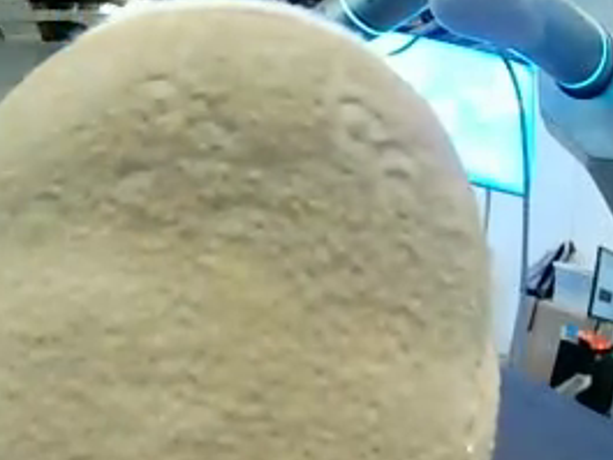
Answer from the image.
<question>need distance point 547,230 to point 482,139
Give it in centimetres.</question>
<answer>About 126 centimetres apart.</answer>
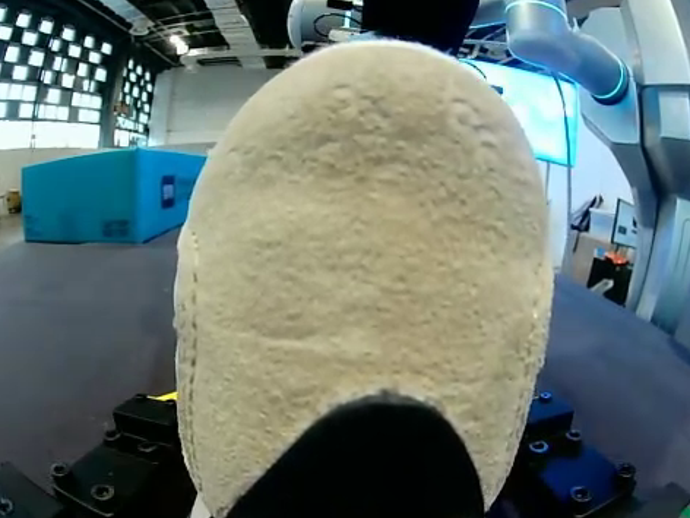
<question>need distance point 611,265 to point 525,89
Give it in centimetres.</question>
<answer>About 149 centimetres apart.</answer>
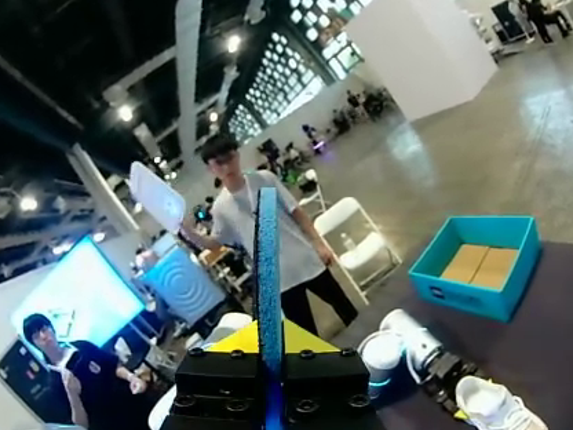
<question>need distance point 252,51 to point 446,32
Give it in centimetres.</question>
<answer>About 521 centimetres apart.</answer>
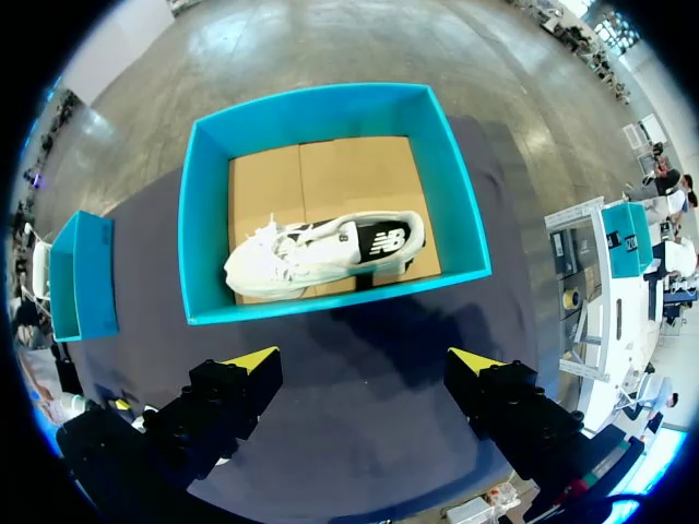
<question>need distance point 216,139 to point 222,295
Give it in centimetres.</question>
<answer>About 26 centimetres apart.</answer>
